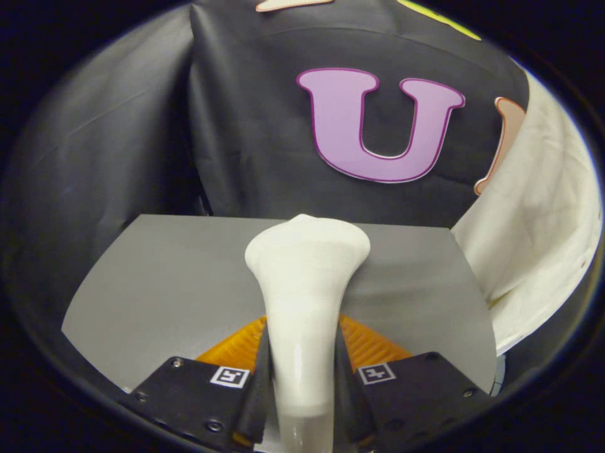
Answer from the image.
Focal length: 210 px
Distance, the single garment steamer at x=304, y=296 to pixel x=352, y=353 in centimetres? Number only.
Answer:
5.9
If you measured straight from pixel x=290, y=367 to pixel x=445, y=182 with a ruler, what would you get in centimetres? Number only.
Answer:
51.3
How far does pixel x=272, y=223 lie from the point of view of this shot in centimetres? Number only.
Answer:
28.7
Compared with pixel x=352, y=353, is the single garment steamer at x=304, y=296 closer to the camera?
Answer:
no
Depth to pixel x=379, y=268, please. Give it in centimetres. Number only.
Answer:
20.5
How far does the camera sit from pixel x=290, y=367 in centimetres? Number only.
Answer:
9.2
